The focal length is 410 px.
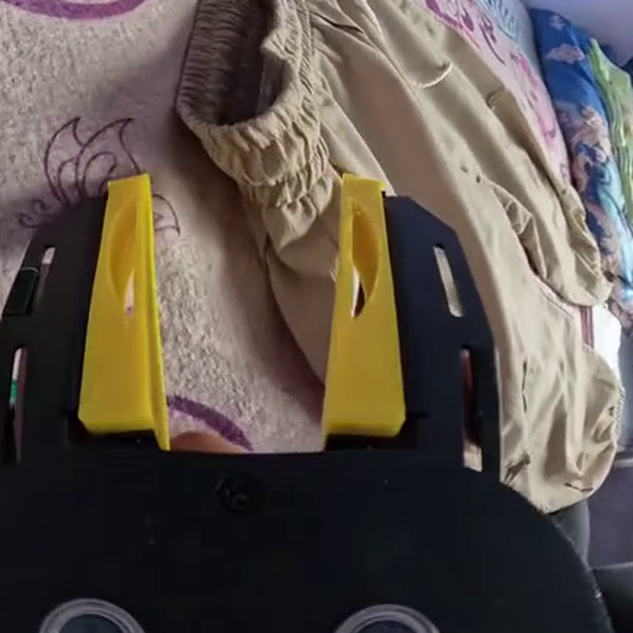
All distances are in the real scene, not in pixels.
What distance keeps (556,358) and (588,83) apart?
1.162 metres

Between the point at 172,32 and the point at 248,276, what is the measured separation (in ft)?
0.501

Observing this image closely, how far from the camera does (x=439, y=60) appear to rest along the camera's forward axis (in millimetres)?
413

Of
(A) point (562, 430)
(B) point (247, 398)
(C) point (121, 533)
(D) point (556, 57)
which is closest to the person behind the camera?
(C) point (121, 533)

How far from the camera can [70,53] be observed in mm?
144

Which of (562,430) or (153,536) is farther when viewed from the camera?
(562,430)

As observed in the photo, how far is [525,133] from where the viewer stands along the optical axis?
698 millimetres

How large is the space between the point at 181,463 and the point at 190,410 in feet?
0.519

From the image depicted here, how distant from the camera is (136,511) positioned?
5.3 centimetres

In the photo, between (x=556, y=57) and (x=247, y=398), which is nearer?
(x=247, y=398)

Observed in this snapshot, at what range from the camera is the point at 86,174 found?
0.508 feet

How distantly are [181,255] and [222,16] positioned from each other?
0.161 m

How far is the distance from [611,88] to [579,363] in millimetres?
1168

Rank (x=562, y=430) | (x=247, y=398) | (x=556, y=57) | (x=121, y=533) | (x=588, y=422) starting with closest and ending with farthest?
1. (x=121, y=533)
2. (x=247, y=398)
3. (x=562, y=430)
4. (x=588, y=422)
5. (x=556, y=57)

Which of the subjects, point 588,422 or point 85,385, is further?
point 588,422

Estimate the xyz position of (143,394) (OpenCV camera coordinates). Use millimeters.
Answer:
(-30, 15, 71)

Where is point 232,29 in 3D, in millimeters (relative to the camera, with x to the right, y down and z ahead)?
(-50, -178, 210)

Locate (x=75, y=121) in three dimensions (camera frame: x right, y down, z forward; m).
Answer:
(-0.110, -0.083, 0.149)

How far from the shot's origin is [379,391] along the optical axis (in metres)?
0.077

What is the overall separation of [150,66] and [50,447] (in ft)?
0.652

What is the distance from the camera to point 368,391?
0.077 m

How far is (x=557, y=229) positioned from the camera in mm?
781

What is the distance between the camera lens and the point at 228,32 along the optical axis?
208 mm
